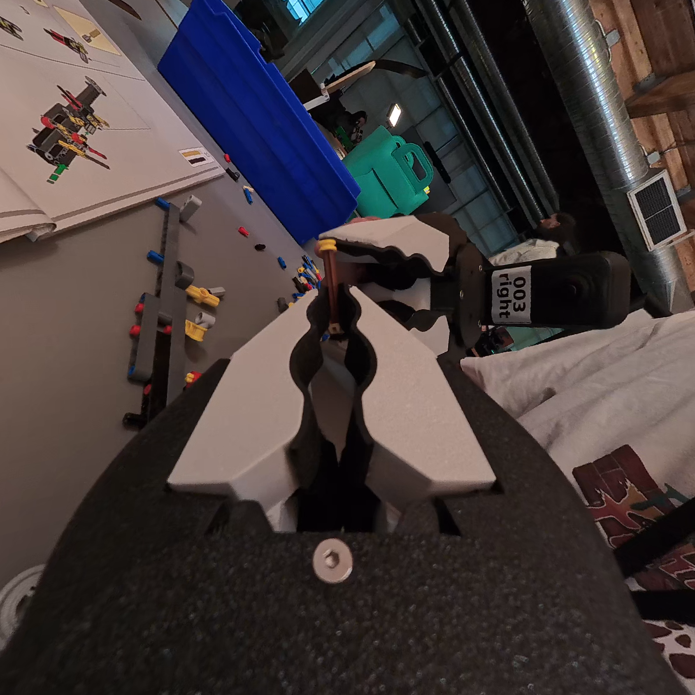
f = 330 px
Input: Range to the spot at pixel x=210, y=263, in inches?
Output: 10 inches
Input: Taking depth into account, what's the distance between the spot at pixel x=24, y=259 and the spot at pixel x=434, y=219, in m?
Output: 0.20 metres
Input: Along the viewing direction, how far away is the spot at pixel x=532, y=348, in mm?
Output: 442 millimetres
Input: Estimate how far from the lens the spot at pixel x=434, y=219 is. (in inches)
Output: 7 inches
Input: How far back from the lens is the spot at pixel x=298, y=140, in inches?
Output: 15 inches
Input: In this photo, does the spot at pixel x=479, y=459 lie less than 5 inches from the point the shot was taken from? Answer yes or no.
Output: Yes
